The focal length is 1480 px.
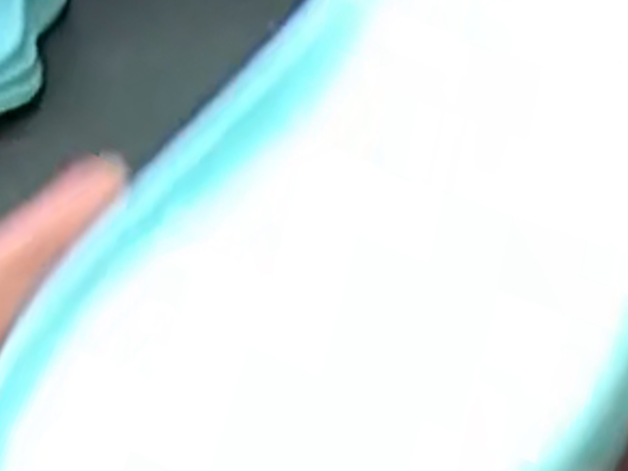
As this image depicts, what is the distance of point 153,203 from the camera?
9.87 inches

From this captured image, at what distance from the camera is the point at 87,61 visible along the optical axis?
0.578 metres

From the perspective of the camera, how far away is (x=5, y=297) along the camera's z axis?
244 millimetres

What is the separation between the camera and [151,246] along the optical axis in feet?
0.816

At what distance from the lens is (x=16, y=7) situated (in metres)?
0.540

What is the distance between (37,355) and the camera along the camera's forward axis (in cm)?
23.5

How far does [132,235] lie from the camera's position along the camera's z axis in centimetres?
24.8

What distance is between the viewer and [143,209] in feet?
0.823

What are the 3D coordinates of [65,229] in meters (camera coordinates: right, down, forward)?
(-0.042, -0.001, 0.252)

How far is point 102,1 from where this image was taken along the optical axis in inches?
25.27
